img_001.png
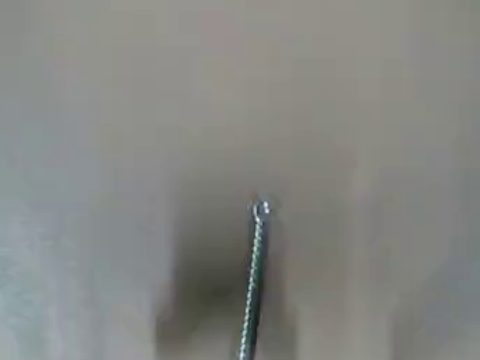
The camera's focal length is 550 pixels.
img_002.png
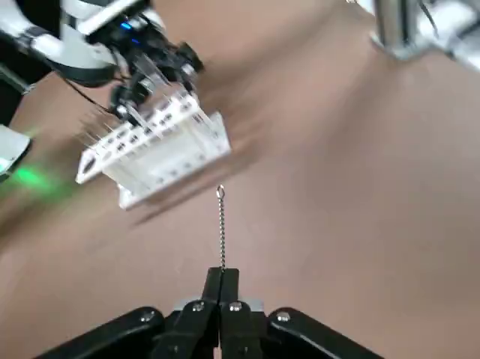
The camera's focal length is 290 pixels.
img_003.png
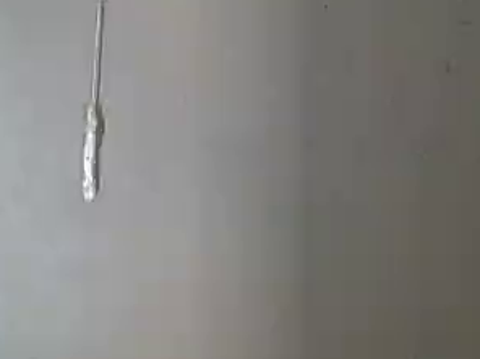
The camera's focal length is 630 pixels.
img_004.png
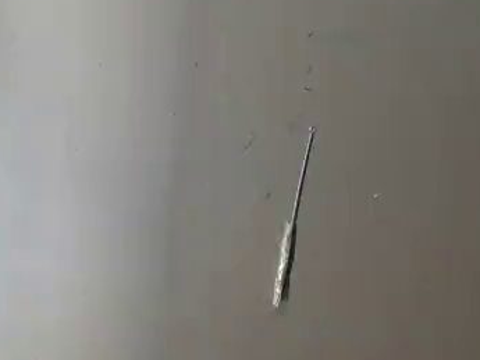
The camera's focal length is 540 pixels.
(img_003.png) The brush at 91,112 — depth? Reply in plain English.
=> 606 millimeters from the camera.
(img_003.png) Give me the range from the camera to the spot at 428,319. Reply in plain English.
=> Close to 584 millimeters.
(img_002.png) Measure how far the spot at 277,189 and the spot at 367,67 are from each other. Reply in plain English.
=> My estimate is 222 millimeters.
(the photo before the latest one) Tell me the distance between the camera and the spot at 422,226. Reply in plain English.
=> It's about 569 millimeters away.
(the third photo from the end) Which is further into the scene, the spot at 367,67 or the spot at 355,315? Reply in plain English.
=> The spot at 367,67, it's more distant.
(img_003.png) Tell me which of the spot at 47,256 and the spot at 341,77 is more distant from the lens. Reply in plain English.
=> The spot at 47,256, by depth.
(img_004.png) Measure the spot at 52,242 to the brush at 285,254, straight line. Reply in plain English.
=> approx 257 millimeters
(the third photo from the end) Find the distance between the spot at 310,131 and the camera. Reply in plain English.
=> Roughly 397 millimeters from the viewpoint.
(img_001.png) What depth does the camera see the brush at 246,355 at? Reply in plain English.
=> Depth: 173 millimeters.
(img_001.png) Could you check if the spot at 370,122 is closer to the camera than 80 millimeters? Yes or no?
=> No.
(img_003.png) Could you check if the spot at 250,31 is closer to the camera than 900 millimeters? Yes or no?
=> Yes.
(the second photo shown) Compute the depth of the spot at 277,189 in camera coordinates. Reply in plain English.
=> Roughly 370 millimeters from the viewpoint.
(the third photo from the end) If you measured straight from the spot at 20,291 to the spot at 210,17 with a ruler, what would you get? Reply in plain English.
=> ~771 millimeters
